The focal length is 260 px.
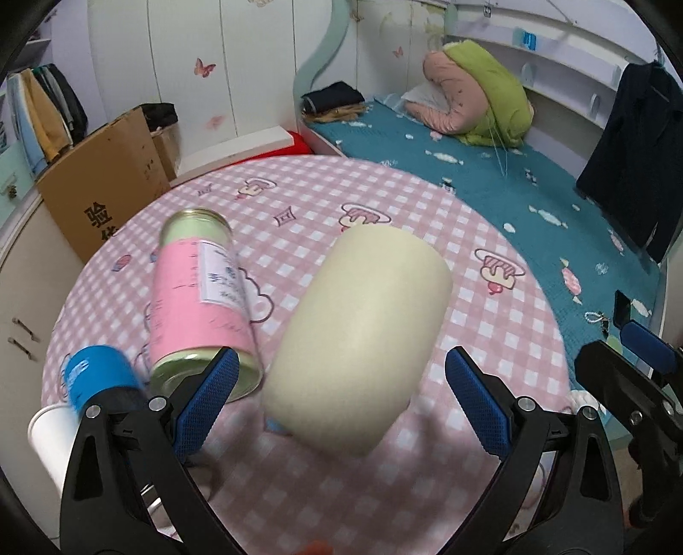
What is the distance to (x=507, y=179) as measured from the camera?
87.0cm

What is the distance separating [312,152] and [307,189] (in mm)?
1128

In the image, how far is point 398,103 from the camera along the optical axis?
134.2cm

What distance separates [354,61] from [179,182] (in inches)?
48.80

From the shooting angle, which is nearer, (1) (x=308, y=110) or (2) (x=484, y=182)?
(2) (x=484, y=182)

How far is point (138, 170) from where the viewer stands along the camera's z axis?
645 mm

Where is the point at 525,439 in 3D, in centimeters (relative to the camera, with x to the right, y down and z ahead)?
(5.1, 4.6, 4.9)

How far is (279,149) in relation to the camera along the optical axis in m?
1.172

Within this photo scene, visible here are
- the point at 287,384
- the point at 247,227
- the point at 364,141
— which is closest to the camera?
the point at 287,384

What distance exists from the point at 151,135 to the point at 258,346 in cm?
120.1

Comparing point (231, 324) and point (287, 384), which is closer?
point (287, 384)

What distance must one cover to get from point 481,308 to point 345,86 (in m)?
1.468

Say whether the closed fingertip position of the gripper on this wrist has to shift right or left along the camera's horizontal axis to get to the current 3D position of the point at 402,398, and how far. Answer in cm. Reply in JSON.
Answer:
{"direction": "right", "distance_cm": 2.7}

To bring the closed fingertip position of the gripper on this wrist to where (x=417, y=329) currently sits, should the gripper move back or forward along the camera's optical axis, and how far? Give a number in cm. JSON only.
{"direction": "back", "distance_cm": 1.8}

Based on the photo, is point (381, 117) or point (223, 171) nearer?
point (223, 171)

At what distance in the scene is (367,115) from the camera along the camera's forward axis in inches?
51.07

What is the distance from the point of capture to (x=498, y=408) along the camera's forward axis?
0.065 metres

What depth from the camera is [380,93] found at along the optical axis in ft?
4.785

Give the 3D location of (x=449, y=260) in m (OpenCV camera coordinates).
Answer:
(0.095, -0.013, 0.220)

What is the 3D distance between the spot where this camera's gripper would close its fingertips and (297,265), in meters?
0.107

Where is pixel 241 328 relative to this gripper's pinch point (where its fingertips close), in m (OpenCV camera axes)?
(-0.057, -0.004, 0.008)

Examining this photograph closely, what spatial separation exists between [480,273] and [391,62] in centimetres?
178.9

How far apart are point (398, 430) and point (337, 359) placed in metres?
0.079

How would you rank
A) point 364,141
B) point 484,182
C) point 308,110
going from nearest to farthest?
1. point 484,182
2. point 364,141
3. point 308,110

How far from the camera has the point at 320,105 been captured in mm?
1155

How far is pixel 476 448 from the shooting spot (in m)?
0.120

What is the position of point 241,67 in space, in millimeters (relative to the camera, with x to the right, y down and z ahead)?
(-550, -1135, 1019)
